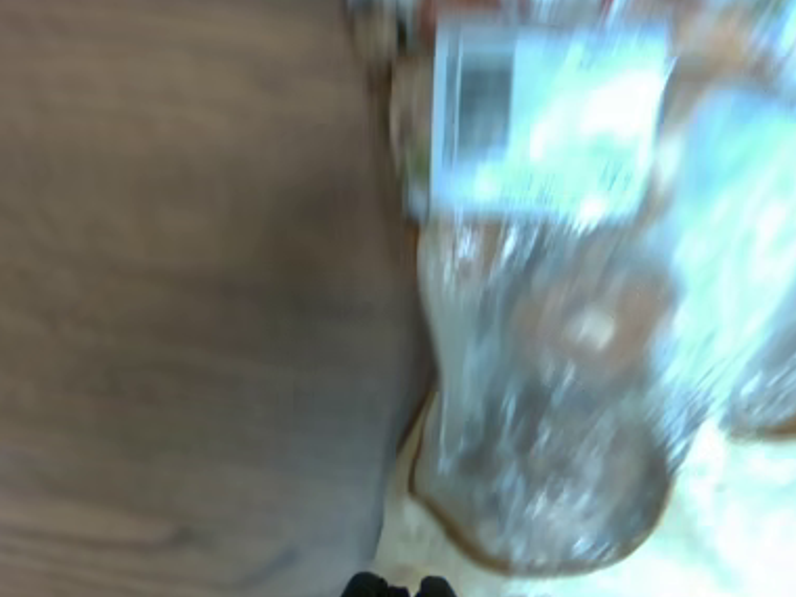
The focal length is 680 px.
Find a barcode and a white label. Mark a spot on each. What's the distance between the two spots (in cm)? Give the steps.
Barcode: pixel (482, 101), depth ≈ 14.9 cm
White label: pixel (547, 93), depth ≈ 14.7 cm
Gap in the image plane ≈ 1.4 cm
Depth gap = 14.9 - 14.7 = 0.2 cm
Total distance = √(gap in the image plane² + depth gap²) = √(1.4² + 0.2²) = 1.4 cm
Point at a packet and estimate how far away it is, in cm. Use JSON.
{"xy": [696, 158], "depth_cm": 15.2}
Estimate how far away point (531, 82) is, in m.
0.147
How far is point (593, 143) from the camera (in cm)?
15.0
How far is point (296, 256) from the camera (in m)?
0.199
